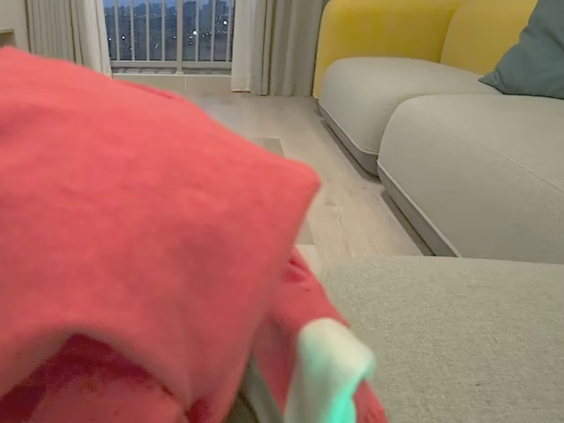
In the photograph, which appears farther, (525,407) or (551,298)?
(551,298)

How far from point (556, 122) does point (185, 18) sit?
9.764ft

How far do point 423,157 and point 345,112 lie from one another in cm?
82.0

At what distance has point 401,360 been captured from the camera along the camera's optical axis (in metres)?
0.376

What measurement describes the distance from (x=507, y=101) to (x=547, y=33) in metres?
0.360

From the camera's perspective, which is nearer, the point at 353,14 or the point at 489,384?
the point at 489,384

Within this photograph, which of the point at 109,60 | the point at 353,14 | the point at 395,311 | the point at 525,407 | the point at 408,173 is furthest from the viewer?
the point at 109,60

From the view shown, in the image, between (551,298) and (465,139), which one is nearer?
(551,298)

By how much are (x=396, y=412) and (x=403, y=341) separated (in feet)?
0.243

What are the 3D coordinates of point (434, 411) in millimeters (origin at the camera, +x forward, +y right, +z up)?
(329, 95, -127)

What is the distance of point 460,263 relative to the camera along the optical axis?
535 mm

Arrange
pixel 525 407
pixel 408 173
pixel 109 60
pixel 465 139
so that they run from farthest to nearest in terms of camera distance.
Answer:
pixel 109 60 > pixel 408 173 > pixel 465 139 > pixel 525 407

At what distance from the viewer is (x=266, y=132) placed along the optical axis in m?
2.495

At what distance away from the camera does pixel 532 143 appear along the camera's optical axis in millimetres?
1061

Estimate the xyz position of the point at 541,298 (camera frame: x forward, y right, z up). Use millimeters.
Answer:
(463, 217, -75)

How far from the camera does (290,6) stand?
3.471 m

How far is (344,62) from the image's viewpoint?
97.92 inches

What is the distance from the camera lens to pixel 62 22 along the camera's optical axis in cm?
319.5

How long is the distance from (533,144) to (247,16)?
288.7cm

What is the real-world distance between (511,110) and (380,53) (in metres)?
1.547

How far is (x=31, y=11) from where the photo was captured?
312.0cm

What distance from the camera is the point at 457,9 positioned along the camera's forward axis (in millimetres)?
2648

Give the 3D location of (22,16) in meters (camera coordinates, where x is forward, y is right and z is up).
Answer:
(3.073, -1.817, 1.398)
